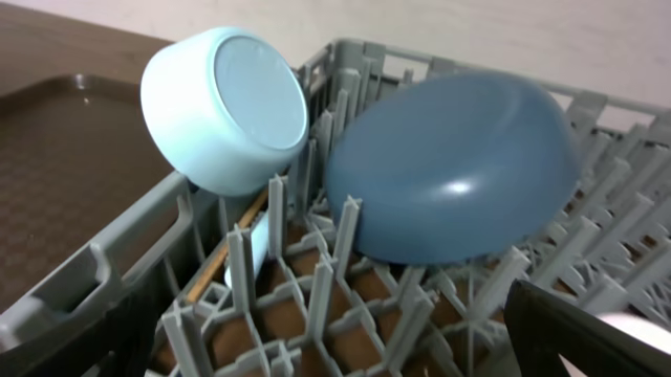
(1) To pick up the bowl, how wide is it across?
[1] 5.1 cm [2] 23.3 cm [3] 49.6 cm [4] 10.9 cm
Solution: 4
